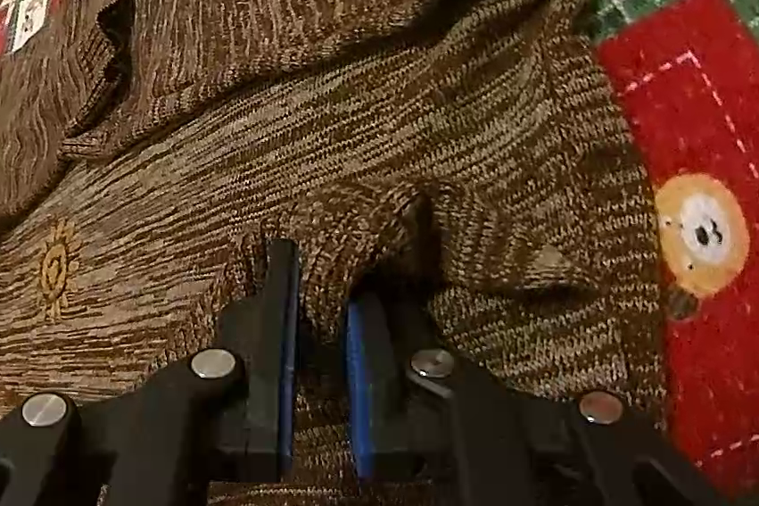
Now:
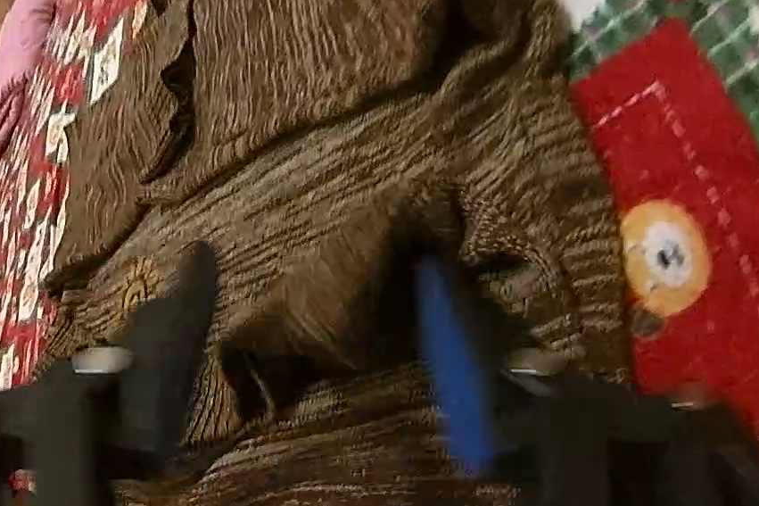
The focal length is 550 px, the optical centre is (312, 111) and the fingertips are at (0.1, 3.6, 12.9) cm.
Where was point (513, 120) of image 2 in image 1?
[535, 78]
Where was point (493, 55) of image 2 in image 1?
[512, 6]
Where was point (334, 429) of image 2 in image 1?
[308, 433]
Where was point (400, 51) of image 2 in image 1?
out of view
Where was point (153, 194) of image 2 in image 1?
[79, 149]
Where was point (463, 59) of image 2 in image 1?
[476, 8]
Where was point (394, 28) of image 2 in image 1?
out of view
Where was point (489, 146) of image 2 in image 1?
[499, 107]
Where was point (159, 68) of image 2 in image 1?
[94, 13]
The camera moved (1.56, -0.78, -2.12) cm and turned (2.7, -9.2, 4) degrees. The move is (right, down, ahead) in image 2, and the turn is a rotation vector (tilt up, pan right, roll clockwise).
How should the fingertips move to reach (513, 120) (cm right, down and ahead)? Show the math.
In image 1: (535, 78)
Lens distortion: small
Without the rotation = (535, 78) rotated by (-2.7, 9.2, -4) degrees = (643, 82)
Disparity in x = 643 - 513 = 130 px
Pixels from centre = 643 - 312 = 331 px
Depth = (focal length × move right - pixels from centre × move ahead) / disparity = (550 × 1.56 - 331 × (-2.12)) / 130 = (858 - (-701.72)) / 130 = 1559.72 / 130 = 12.0 cm
Right of the camera ≈ 4.6 cm
Down from the camera ≈ 0.2 cm
Offset = (right, down, depth) - fingertips = (4.6, 0.2, 12.0) - (0.1, 3.6, 12.9) = (4.5, -3.4, -0.9) cm
Would the fingertips close on that exact spot? no
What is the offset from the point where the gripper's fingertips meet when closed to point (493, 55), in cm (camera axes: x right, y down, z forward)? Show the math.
In image 1: (512, 6)
Lens distortion: small
Without the rotation = (512, 6) rotated by (-2.7, 9.2, -4) degrees = (609, 8)
Disparity in x = 609 - 493 = 116 px
Pixels from centre = 609 - 312 = 297 px
Depth = (focal length × move right - pixels from centre × move ahead) / disparity = (550 × 1.56 - 297 × (-2.12)) / 116 = (858 - (-629.64)) / 116 = 1487.64 / 116 = 12.8 cm
Right of the camera ≈ 4.4 cm
Down from the camera ≈ -1.4 cm
Offset = (right, down, depth) - fingertips = (4.4, -1.4, 12.8) - (0.1, 3.6, 12.9) = (4.3, -5.0, -0.1) cm
Would the fingertips close on that exact spot? no
